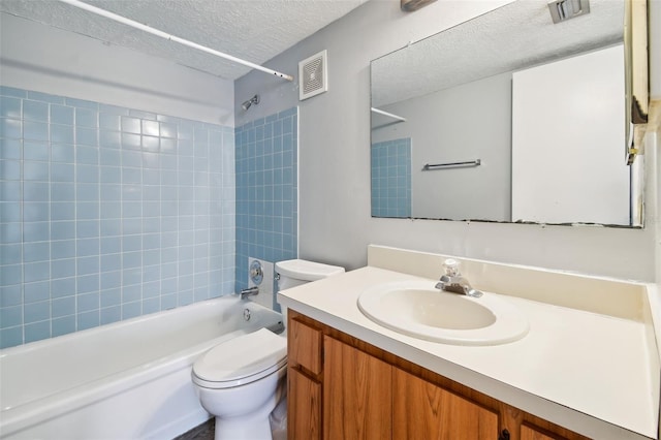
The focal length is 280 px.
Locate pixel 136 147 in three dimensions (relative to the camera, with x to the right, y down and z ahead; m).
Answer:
(-1.33, -0.50, 1.93)

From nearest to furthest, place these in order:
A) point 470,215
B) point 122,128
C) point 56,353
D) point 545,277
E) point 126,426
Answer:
point 545,277 → point 470,215 → point 126,426 → point 56,353 → point 122,128

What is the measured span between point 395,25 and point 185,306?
7.25 ft

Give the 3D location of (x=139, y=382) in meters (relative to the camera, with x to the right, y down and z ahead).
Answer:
(-0.92, 0.78, 1.35)

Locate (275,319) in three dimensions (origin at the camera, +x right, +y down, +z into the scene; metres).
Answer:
(-0.37, 0.68, 1.91)

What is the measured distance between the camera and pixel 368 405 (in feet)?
2.46

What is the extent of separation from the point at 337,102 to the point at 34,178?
1.76 metres

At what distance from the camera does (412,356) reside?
648mm

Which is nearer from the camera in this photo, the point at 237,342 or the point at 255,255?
the point at 237,342

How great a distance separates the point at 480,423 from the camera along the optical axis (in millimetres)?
558

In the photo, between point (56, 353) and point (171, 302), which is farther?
point (171, 302)

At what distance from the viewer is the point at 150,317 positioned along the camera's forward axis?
6.26 feet

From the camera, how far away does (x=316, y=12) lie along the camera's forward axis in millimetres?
1476

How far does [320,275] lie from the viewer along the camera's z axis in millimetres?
1396

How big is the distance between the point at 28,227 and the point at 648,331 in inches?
103

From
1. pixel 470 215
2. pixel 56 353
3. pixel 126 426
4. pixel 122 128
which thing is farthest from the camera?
pixel 122 128

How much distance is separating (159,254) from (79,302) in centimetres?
50

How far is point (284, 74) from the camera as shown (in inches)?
71.9

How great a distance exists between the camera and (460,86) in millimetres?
1135

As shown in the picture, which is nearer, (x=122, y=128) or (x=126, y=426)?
(x=126, y=426)

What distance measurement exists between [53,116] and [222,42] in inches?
42.2

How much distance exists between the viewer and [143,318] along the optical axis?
1888mm

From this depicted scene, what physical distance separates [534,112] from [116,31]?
7.23 ft
